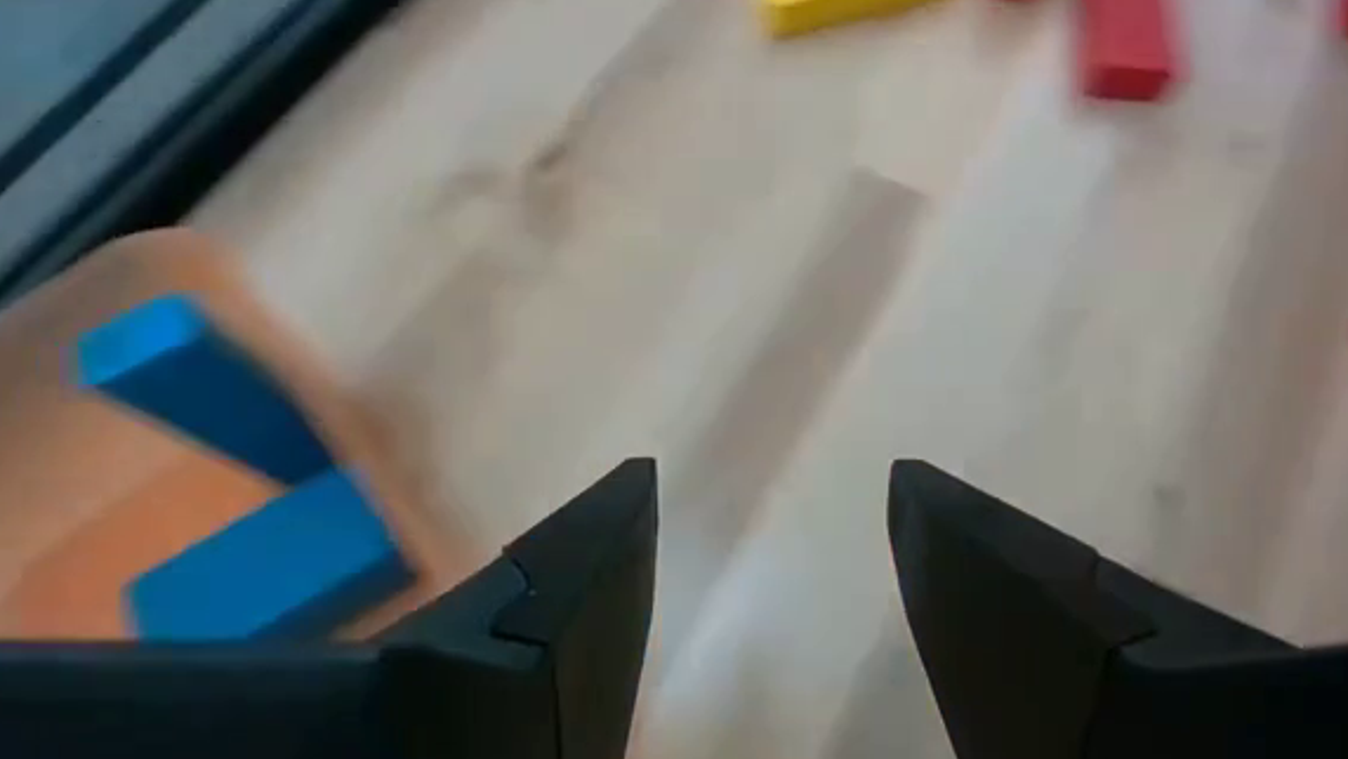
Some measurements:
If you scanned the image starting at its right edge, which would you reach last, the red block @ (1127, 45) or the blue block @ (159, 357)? The blue block.
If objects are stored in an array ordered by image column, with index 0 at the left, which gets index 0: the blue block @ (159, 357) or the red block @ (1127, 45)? The blue block.
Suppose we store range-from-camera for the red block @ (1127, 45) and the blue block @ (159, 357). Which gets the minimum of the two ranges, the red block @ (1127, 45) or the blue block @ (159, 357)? The blue block.
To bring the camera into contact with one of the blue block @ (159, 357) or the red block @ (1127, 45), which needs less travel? The blue block.
